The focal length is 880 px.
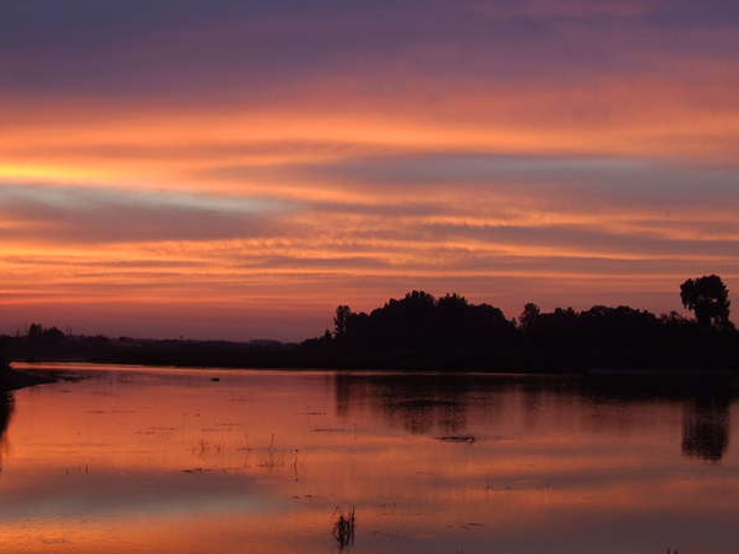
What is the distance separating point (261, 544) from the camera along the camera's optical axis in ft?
45.4

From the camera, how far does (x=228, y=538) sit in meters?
14.2

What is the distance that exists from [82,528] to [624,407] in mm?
33545

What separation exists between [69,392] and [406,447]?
29.6m

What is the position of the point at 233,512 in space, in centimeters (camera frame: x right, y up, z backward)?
(-252, -437, -1621)

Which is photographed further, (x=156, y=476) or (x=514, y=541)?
(x=156, y=476)

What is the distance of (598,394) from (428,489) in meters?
36.9

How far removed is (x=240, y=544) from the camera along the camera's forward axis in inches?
545

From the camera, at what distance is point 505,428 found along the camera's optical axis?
3262cm

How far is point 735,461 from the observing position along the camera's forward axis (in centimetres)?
2509

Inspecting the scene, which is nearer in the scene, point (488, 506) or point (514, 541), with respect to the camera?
point (514, 541)

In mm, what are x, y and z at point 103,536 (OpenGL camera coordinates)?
(-4341, -4234, -14275)

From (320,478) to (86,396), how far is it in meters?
29.6

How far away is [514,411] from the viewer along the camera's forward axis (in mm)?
40142

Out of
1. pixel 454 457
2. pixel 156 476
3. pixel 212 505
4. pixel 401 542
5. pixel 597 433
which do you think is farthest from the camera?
pixel 597 433

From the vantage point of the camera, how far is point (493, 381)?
67390mm

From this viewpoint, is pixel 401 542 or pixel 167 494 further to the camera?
pixel 167 494

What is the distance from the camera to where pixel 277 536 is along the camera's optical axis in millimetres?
14431

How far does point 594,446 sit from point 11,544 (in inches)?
750

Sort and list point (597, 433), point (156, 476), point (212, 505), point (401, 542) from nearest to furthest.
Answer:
point (401, 542)
point (212, 505)
point (156, 476)
point (597, 433)

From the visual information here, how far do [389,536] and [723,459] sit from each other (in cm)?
1481

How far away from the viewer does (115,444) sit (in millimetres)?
26186

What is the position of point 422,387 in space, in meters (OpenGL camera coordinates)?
(3.44, -7.26, -57.47)
